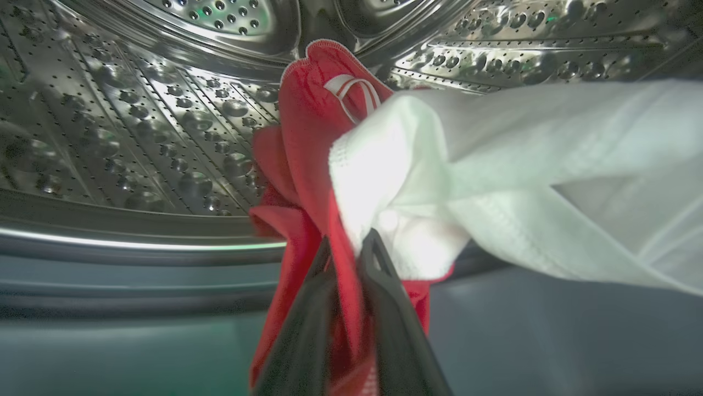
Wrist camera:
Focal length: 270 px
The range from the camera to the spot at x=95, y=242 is 12.4cm.
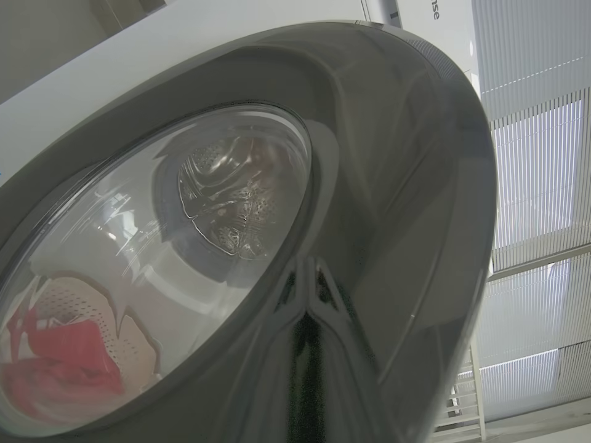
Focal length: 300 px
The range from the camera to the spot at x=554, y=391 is 220.5cm.
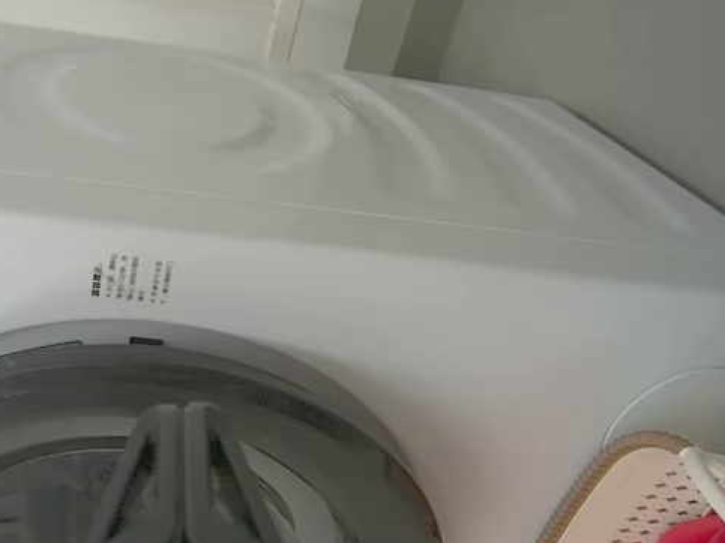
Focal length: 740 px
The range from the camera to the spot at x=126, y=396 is 41.9cm.
